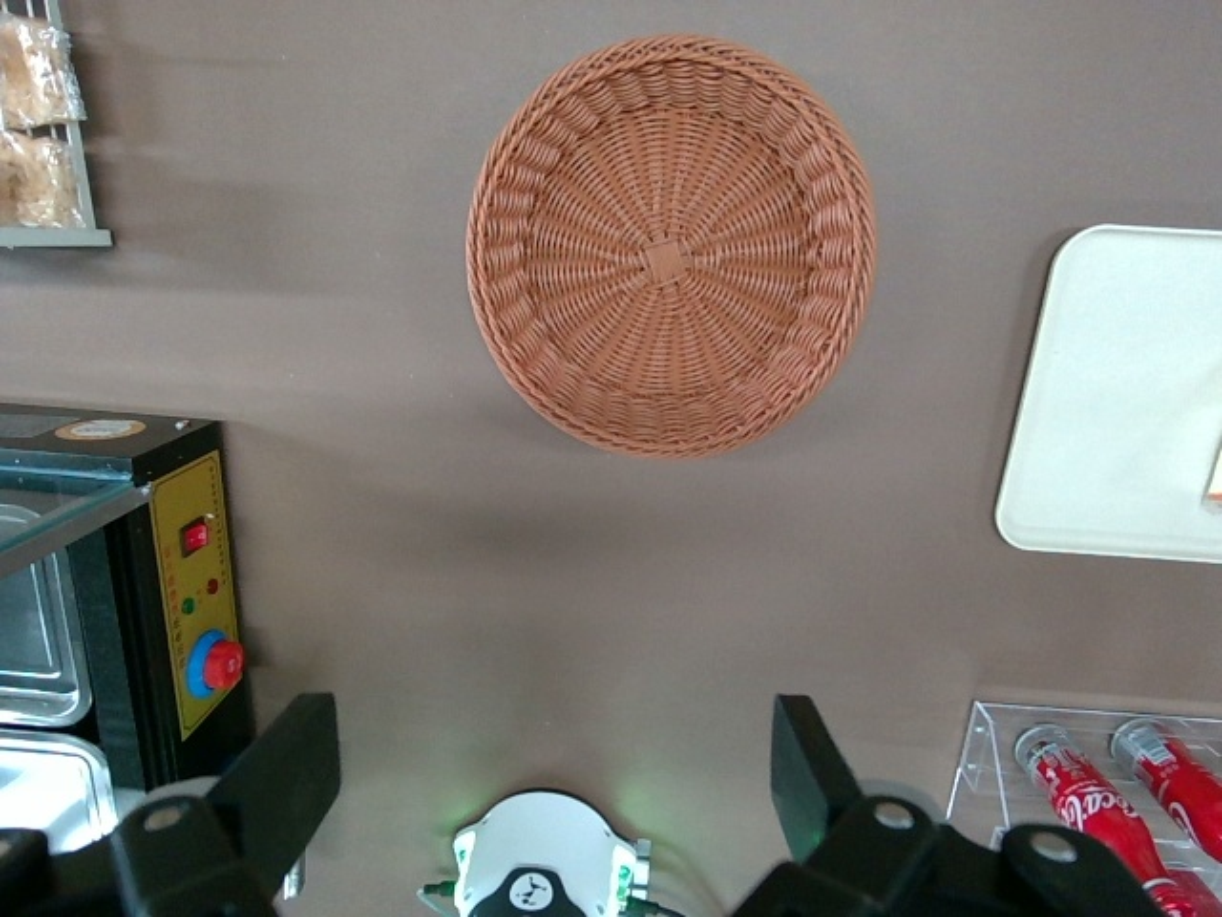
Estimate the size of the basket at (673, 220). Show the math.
True span ≈ 29.0 cm
Edge pixels: (670, 37), (670, 455)
Span in the image = 455 - 37 = 418 px
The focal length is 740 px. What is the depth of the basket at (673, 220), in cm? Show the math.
Depth = focal length * true span / span in the image = 740 * 29.0 / 418 = 51.3 cm
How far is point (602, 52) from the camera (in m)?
0.493
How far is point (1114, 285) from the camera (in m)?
0.570
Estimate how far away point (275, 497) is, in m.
0.668
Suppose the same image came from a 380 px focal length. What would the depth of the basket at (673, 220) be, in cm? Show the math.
Depth = focal length * true span / span in the image = 380 * 29.0 / 418 = 26.4 cm
